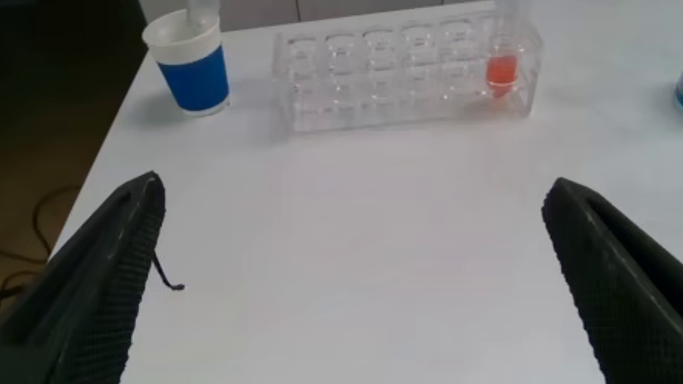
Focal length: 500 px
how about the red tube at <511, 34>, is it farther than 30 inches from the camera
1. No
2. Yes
1. No
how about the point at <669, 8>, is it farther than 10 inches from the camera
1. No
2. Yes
2. Yes
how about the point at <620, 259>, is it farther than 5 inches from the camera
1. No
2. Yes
1. No
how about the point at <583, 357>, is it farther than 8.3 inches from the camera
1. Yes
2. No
1. Yes
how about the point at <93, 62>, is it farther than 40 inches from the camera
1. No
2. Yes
2. Yes
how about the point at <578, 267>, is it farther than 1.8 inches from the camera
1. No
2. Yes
2. Yes
